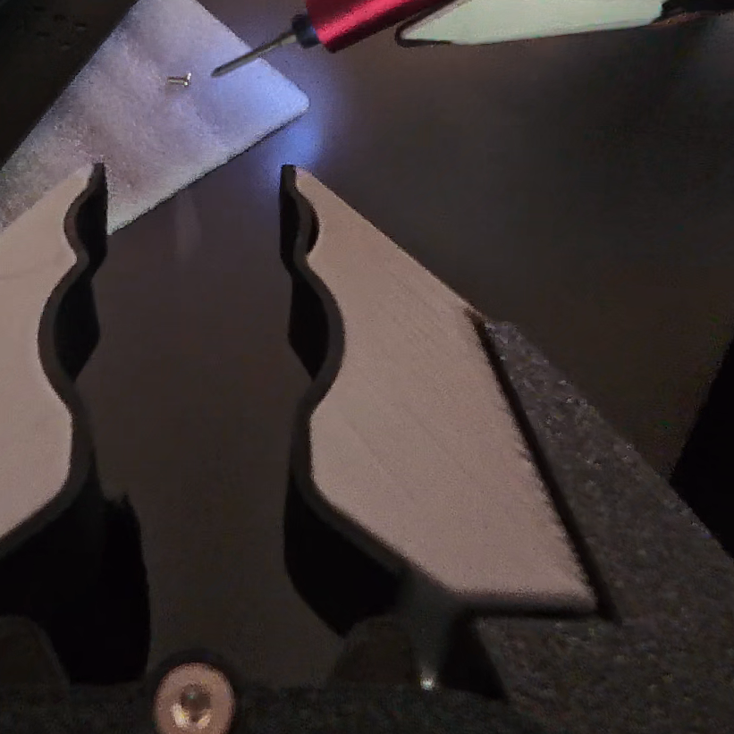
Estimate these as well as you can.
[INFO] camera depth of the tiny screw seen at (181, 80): 21.5 centimetres.
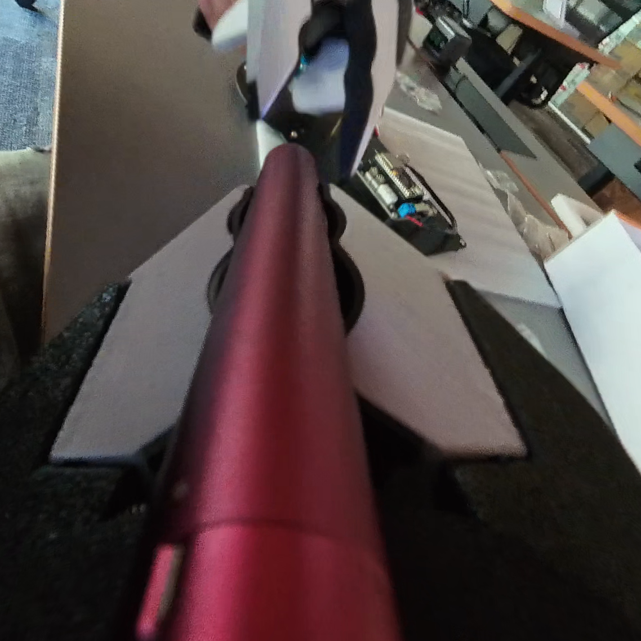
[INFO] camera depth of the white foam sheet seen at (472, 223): 47.6 centimetres.
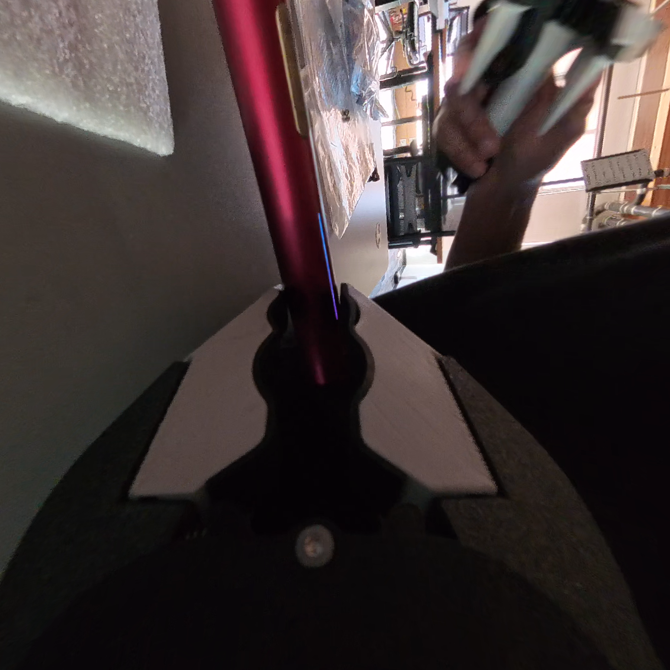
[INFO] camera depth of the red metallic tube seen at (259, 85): 9.2 centimetres.
